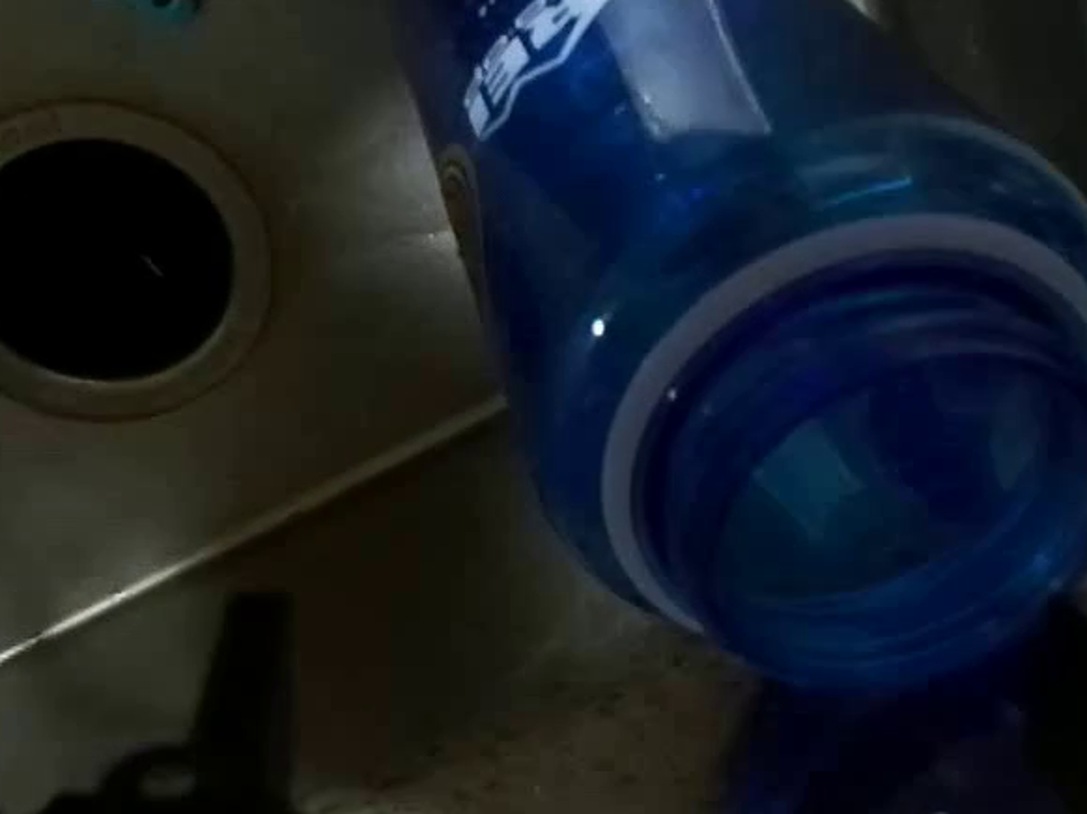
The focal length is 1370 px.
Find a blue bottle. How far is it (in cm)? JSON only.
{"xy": [833, 350], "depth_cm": 17.9}
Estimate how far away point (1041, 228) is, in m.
0.188
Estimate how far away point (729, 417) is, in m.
0.183
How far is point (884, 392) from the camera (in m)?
0.181
